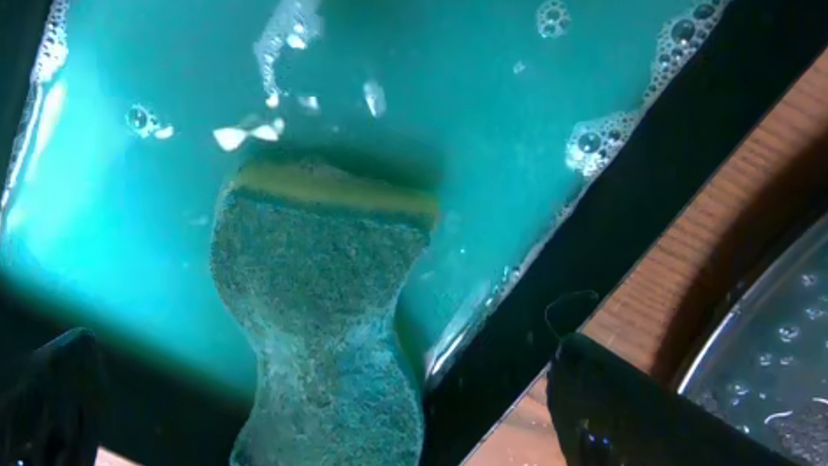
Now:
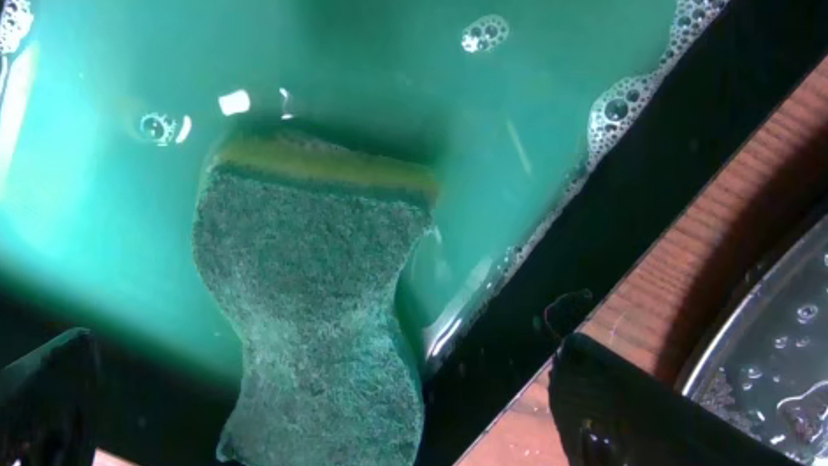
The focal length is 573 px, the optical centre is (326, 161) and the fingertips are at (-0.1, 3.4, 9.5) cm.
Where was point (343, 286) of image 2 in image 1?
[348, 303]
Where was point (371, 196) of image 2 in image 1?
[375, 218]
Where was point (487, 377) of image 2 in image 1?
[484, 390]
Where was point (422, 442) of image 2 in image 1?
[424, 452]
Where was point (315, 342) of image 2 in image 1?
[322, 355]
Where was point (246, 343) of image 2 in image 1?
[261, 356]
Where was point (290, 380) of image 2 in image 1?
[299, 392]
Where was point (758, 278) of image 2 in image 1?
[738, 297]
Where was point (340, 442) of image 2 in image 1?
[345, 452]
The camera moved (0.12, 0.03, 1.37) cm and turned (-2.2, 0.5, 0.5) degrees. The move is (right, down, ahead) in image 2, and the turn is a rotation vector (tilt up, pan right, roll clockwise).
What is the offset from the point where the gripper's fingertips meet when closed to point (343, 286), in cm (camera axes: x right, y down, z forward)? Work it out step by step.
Match in image 1: (348, 303)
Lens distortion: small
Without the rotation = (348, 303) rotated by (2.2, -0.5, -0.5) degrees = (344, 280)
Shift in y = 280 - 286 = -6 px, too small to triangulate
Depth by eye ≈ 16.3 cm
Right of the camera = (x - centre x) * depth / focal length = (343 - 326) * 16.3 / 573 = 0.5 cm
Down from the camera = (y - centre y) * depth / focal length = (286 - 161) * 16.3 / 573 = 3.6 cm
From the fingertips = (right, down, depth) - fingertips = (0.5, 3.6, 16.3) - (-0.1, 3.4, 9.5) = (0.6, 0.2, 6.8) cm
Between the fingers? no
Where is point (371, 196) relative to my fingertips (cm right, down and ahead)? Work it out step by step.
Match in image 1: (375, 218)
Lens distortion: small
Without the rotation = (375, 218) rotated by (2.2, -0.5, -0.5) degrees = (370, 195)
Shift in x = 370 - 371 = -1 px, too small to triangulate
Depth by eye ≈ 15.3 cm
Right of the camera = (x - centre x) * depth / focal length = (371 - 326) * 15.3 / 573 = 1.2 cm
Down from the camera = (y - centre y) * depth / focal length = (196 - 161) * 15.3 / 573 = 0.9 cm
From the fingertips = (right, down, depth) - fingertips = (1.2, 0.9, 15.3) - (-0.1, 3.4, 9.5) = (1.3, -2.5, 5.8) cm
Between the fingers? no
